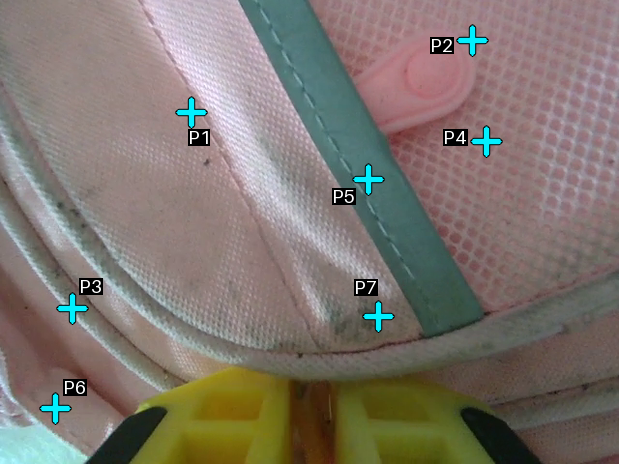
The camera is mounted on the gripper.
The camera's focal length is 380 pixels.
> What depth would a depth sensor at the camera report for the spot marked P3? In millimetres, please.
90 mm
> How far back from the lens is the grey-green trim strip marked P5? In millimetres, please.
64 mm
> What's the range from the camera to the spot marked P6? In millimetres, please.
106 mm
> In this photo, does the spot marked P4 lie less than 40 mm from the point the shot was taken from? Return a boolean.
False
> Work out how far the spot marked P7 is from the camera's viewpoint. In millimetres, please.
67 mm
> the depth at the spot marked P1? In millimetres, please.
73 mm
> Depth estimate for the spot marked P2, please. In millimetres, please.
62 mm
